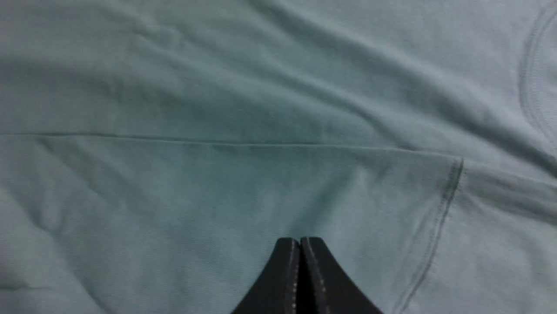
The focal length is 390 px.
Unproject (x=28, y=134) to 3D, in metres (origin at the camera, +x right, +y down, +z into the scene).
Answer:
(-0.167, -0.019, 0.256)

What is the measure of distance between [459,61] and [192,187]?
0.639 feet

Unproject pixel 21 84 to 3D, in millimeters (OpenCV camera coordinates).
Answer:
(-177, -53, 264)

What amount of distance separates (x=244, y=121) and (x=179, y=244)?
86 millimetres

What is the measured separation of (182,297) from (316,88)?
0.153 m

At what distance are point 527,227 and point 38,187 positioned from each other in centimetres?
29.8

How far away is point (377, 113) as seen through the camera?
0.842 feet

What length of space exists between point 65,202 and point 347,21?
22.0cm

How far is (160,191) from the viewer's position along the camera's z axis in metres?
0.243

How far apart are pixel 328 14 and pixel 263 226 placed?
15.5cm

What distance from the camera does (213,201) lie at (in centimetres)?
24.2

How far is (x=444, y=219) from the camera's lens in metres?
0.236

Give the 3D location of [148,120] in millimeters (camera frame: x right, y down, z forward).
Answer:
(-89, -28, 256)

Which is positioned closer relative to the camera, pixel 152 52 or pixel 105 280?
pixel 105 280

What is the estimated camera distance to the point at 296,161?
25.0 centimetres

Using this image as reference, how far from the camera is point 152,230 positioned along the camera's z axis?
0.776 feet

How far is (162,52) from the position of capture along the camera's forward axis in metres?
0.272

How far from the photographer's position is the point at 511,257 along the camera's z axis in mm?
229

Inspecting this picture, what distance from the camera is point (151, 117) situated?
10.11 inches

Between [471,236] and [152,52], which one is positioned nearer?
[471,236]
